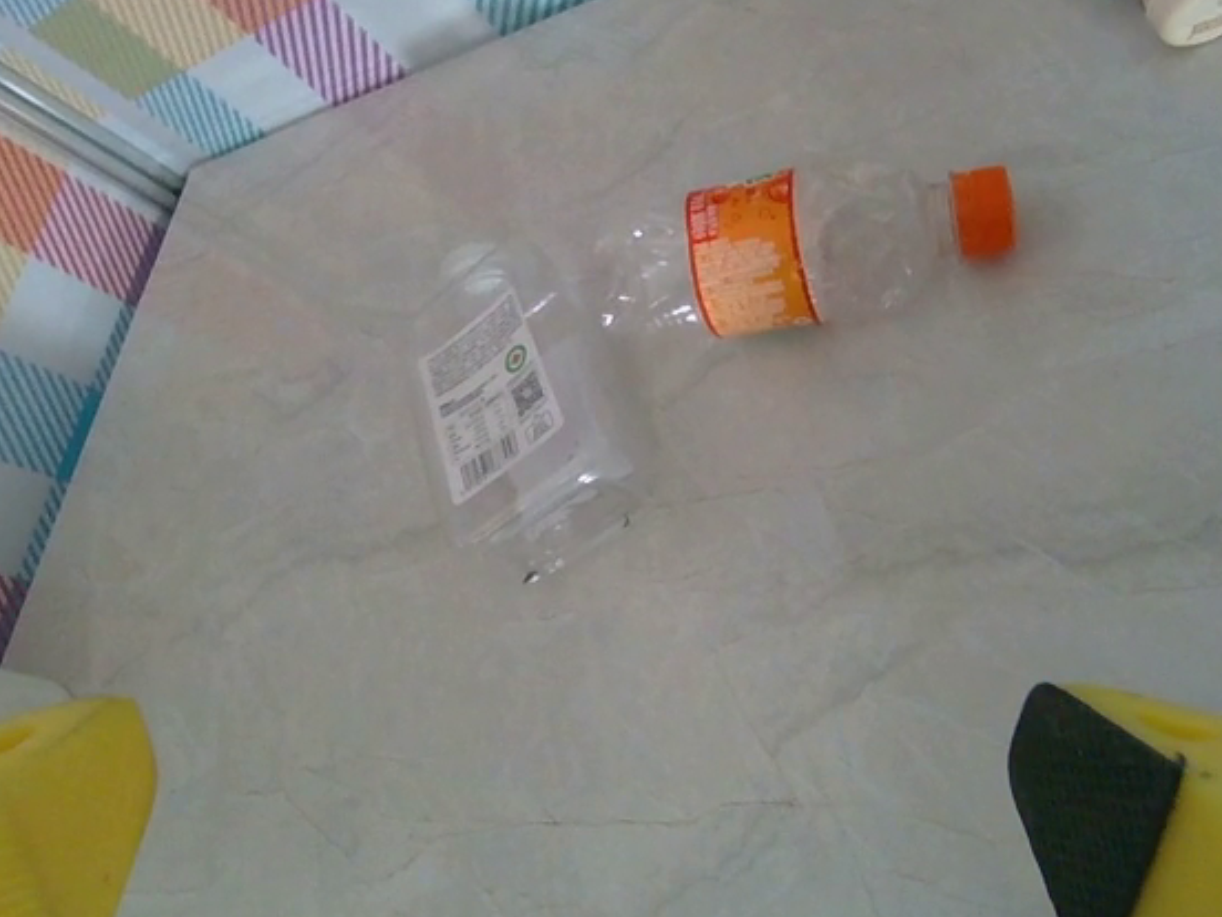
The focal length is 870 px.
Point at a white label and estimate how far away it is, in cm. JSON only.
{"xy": [512, 417], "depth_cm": 35.8}
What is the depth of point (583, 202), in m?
0.461
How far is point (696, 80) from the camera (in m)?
0.447
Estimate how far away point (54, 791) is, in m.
0.078
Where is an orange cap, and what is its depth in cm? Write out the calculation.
Pixel: (984, 213)
Opposite edges: (980, 169), (987, 257)
Size in pixels = sqrt((987 - 980)^2 + (257 - 169)^2) = 88 px
Physical size ≈ 3.1 cm
Distance = focal length * physical size / size in pixels = 870 * 3.1 / 88 = 30.6 cm
